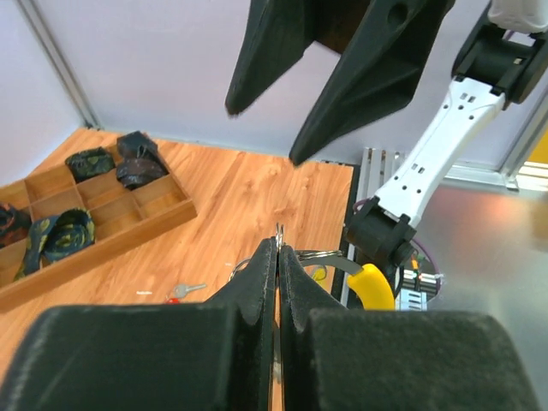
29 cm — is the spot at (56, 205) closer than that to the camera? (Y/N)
N
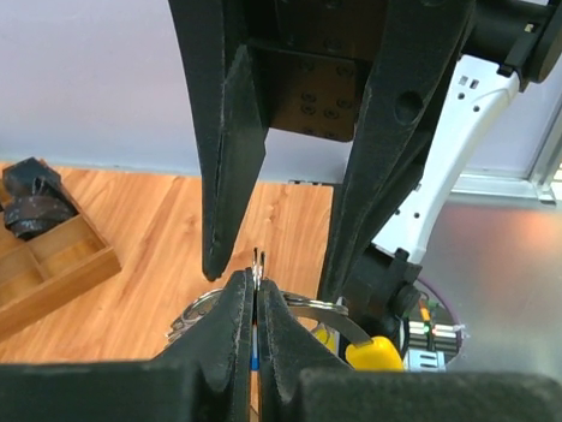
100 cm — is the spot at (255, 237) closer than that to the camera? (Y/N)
Y
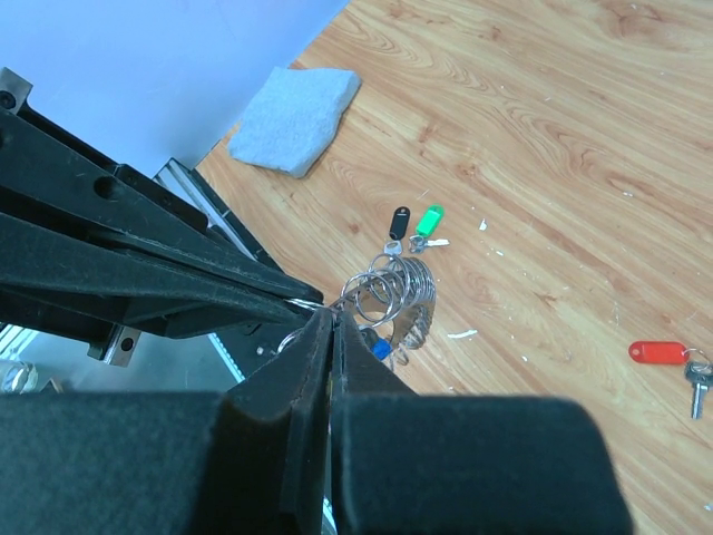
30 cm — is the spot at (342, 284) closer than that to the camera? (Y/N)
N
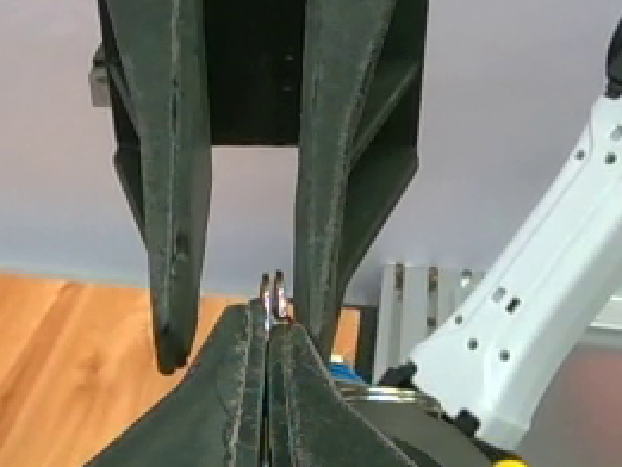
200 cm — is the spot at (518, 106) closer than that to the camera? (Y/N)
Y
